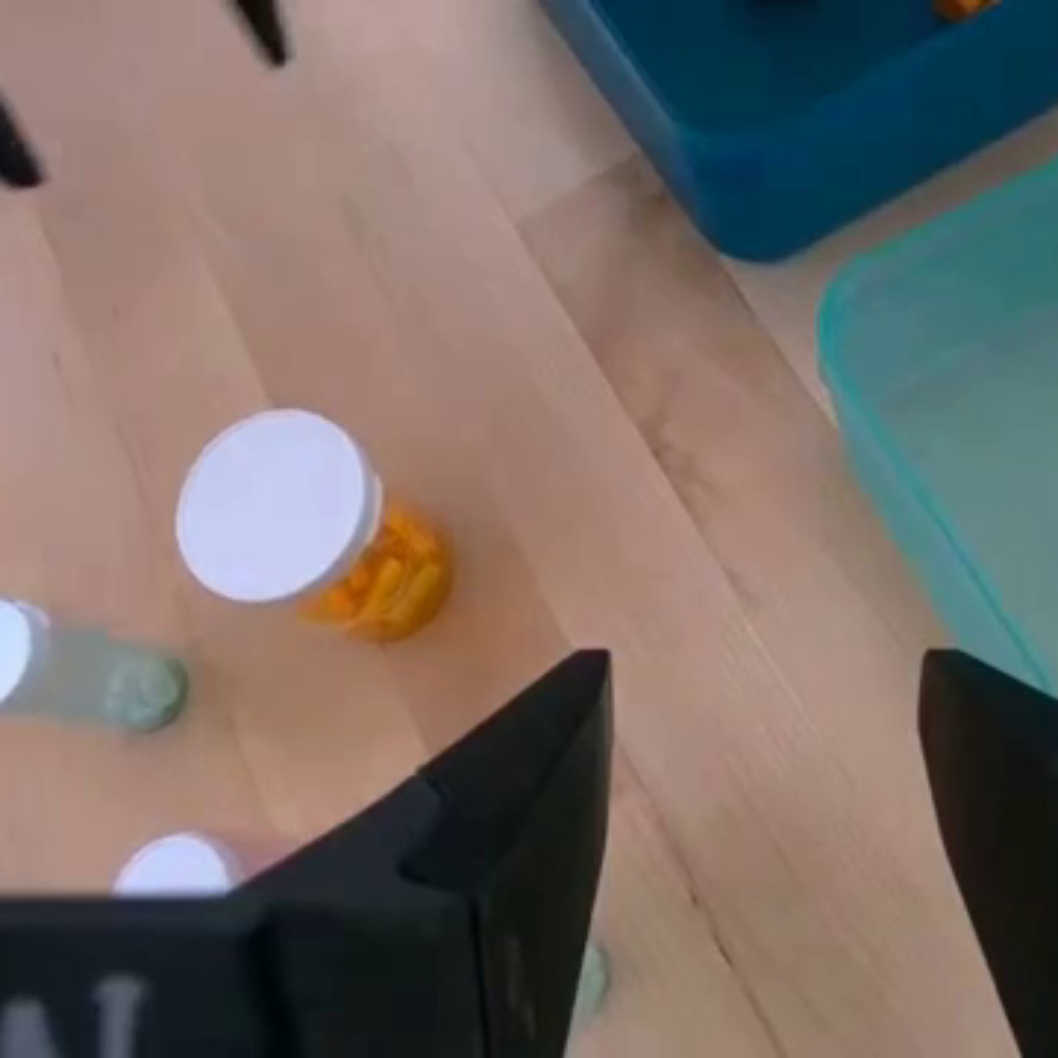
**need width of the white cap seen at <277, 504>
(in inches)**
1.8 inches

